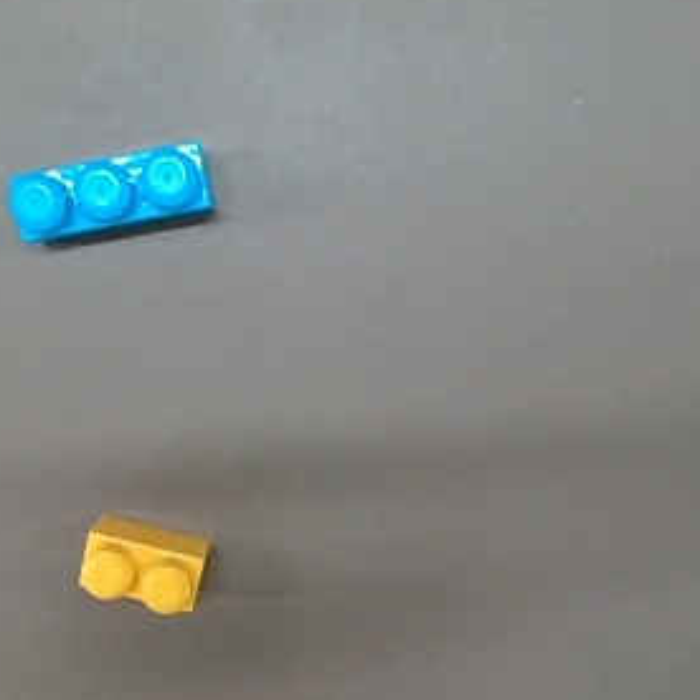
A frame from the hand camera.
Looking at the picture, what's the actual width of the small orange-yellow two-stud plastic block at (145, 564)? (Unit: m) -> Best guess: 0.043 m.
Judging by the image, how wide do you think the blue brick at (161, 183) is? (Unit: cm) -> Maybe 3.3 cm.
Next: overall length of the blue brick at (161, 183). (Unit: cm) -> Around 9.3 cm long.
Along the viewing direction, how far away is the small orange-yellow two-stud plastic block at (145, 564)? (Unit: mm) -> It's about 513 mm away.
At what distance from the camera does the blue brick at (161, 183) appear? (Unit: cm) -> That's 45.7 cm.
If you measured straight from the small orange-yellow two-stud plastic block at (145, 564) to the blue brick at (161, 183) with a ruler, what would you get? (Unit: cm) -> It comes to 19.0 cm.
